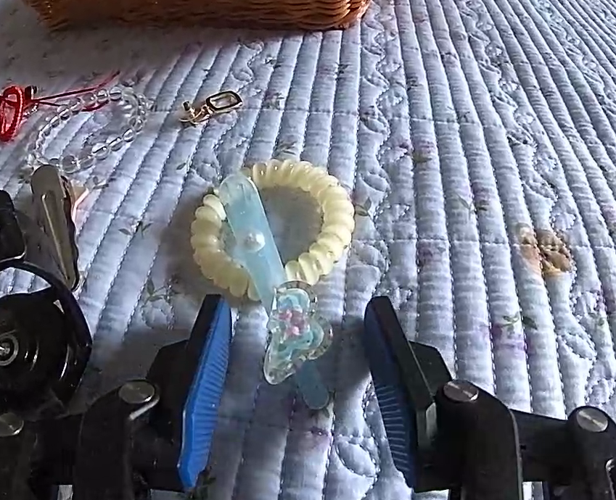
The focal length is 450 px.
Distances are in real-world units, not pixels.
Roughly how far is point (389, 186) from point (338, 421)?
87mm

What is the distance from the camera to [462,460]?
0.215ft

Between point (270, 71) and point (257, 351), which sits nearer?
point (257, 351)

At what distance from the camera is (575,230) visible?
5.58 inches

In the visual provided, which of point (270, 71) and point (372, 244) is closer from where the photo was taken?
point (372, 244)

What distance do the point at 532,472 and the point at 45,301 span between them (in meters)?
0.138

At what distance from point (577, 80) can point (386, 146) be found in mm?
132

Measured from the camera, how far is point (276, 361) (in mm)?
117

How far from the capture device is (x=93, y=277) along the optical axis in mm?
140

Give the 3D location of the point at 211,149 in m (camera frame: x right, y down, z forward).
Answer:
(-0.039, -0.041, 0.176)

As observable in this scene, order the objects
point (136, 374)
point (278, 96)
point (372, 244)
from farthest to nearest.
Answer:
point (278, 96), point (372, 244), point (136, 374)

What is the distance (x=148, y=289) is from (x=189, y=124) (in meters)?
0.084

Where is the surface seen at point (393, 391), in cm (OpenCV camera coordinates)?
(1.8, 3.0, 9.0)

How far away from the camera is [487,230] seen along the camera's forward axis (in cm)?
14.4

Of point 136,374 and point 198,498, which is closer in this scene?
point 198,498

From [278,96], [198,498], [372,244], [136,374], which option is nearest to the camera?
[198,498]

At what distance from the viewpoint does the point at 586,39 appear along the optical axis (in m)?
0.235

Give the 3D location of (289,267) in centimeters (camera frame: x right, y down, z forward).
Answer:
(-0.6, 0.5, 13.7)

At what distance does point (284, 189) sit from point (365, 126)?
50 mm

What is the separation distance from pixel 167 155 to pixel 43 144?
2.75 inches

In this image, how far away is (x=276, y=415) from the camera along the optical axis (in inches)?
4.42

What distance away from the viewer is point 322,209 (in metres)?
0.150

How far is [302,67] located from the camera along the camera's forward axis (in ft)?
0.687
